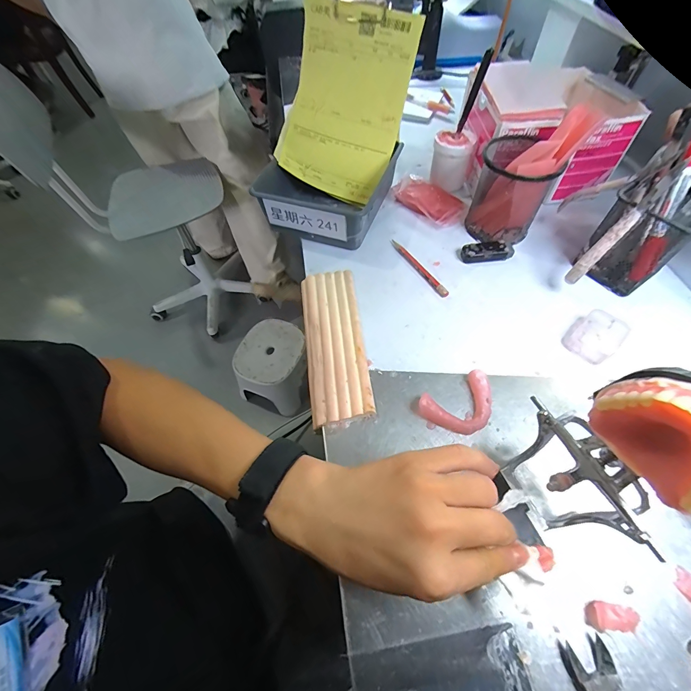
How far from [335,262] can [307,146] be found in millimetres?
180

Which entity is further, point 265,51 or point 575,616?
point 265,51

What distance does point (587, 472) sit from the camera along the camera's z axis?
21.8cm

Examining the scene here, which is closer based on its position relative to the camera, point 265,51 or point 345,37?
point 345,37

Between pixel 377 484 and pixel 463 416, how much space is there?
0.144 metres

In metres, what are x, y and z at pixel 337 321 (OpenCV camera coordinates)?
(-0.009, -0.027, 0.370)

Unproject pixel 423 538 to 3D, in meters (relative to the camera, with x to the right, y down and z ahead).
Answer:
(0.040, 0.098, 0.169)

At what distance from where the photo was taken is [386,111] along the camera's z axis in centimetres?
43.3

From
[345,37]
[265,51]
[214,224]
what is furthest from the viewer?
[214,224]

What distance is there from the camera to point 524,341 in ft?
1.167

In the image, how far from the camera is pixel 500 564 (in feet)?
0.639

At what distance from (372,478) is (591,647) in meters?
0.191

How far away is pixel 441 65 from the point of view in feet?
2.415

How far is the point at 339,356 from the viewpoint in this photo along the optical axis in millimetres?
346

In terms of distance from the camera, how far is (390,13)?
0.382 m

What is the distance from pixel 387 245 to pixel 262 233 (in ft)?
3.188

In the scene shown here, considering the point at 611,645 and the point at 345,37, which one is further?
the point at 345,37

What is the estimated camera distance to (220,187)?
1.146m

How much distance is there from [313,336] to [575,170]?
410 millimetres

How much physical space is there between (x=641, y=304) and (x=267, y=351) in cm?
95.2

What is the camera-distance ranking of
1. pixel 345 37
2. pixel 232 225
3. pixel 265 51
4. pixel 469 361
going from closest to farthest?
pixel 469 361 → pixel 345 37 → pixel 265 51 → pixel 232 225

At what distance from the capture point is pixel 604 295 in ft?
1.256

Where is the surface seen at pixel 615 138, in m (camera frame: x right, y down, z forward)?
(0.335, -0.257, 0.410)
